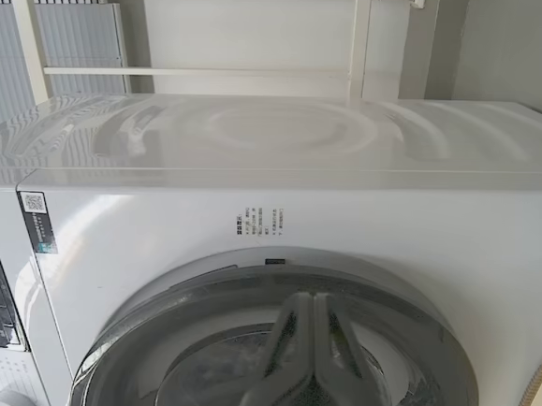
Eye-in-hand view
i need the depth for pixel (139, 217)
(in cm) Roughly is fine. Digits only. 40
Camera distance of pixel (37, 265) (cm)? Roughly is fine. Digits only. 42
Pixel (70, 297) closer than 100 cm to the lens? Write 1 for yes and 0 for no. 1
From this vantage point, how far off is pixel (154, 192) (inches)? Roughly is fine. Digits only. 16
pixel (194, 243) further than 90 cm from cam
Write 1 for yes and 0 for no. 0
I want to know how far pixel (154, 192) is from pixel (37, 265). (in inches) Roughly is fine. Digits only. 5
